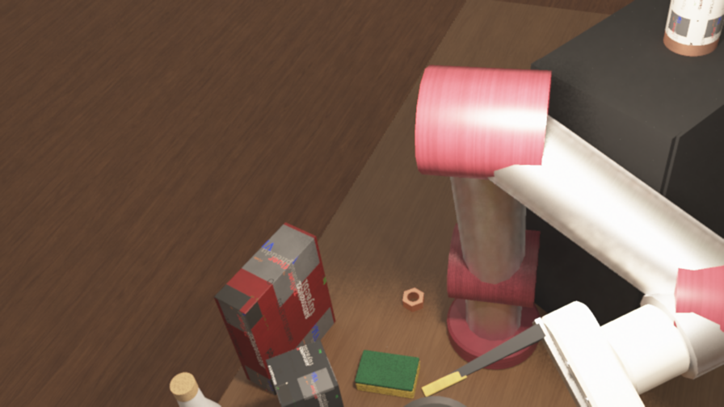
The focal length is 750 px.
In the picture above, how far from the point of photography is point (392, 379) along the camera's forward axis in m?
1.11

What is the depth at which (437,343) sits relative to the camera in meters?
1.17

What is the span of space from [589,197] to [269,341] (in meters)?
0.55

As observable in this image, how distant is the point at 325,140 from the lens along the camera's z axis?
2589 millimetres

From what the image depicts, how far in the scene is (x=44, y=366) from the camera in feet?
6.73

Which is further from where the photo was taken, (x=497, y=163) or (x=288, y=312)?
(x=288, y=312)

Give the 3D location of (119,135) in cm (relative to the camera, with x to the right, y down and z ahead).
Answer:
(-88.4, -24.9, 274.2)

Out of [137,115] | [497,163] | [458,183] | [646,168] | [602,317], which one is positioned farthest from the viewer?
[137,115]

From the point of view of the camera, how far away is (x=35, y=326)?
2.15 meters

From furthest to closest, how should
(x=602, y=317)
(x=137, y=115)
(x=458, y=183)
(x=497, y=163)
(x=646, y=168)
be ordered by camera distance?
(x=137, y=115) → (x=602, y=317) → (x=646, y=168) → (x=458, y=183) → (x=497, y=163)

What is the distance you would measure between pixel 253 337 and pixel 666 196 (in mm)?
560

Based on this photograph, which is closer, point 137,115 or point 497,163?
point 497,163

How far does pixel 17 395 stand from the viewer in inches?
78.57

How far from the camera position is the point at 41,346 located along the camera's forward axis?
6.897 ft

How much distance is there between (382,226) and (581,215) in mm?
698

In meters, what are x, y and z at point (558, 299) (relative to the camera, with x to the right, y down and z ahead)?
(0.298, 0.145, 1.141)

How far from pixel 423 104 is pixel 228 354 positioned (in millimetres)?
1465

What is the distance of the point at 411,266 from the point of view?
1.29 meters

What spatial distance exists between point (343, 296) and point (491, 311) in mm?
284

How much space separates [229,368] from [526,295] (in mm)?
1167

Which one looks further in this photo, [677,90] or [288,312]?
[288,312]

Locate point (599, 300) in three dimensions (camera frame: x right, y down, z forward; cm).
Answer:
(33.3, 13.7, 105.7)

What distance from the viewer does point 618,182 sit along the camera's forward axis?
0.68 meters
